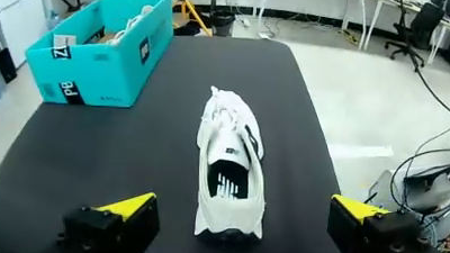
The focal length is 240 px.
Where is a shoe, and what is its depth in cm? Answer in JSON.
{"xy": [243, 152], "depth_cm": 32.5}
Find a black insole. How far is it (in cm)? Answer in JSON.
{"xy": [224, 171], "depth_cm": 31.8}
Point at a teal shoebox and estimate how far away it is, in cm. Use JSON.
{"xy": [101, 73], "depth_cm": 41.7}
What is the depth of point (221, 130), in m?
0.34
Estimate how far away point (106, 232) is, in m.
0.06
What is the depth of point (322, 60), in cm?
236.0
